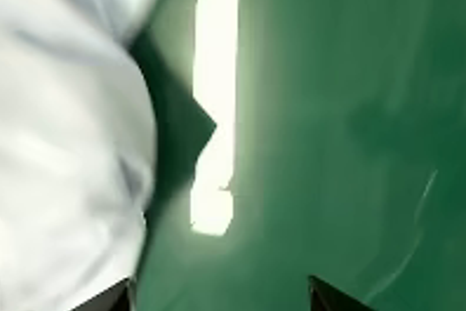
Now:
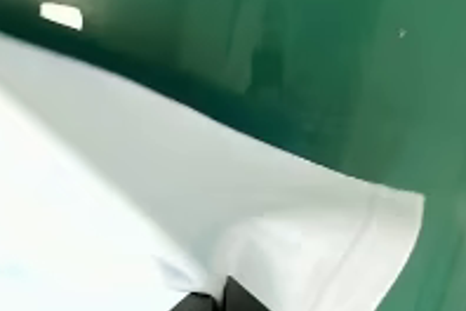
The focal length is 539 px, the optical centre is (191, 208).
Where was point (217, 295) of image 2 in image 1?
on the gripper
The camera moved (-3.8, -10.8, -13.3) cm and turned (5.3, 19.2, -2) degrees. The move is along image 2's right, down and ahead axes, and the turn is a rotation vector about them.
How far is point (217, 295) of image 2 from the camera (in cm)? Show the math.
In image 1: it moves with the camera, so can't triangulate
Estimated depth ~ 15.0 cm
